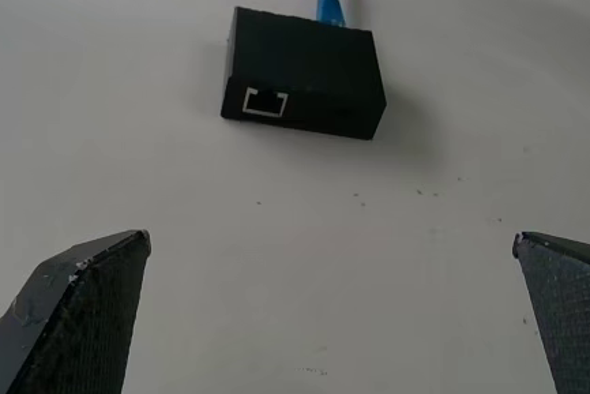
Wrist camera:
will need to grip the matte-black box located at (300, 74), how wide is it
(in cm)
Around 5.8 cm across.
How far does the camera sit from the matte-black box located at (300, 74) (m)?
About 0.194 m from the camera.
